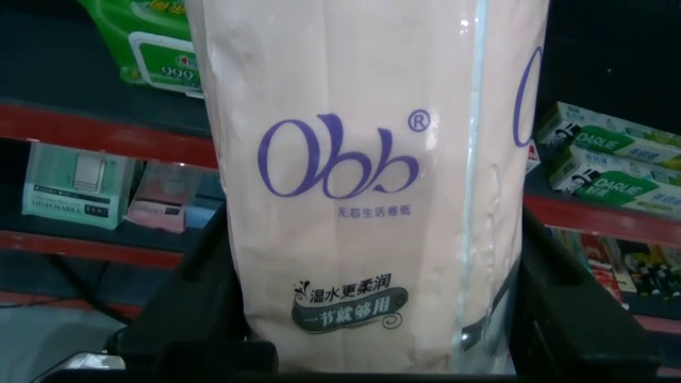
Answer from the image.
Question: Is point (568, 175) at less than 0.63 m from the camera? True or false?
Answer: true

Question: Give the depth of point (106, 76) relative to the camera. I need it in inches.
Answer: 15.9 in

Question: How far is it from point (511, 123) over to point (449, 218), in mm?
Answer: 25 mm

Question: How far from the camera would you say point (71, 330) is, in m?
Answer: 1.057 m

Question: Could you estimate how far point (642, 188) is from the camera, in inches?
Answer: 17.1 in

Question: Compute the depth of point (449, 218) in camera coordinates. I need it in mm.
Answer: 77 mm

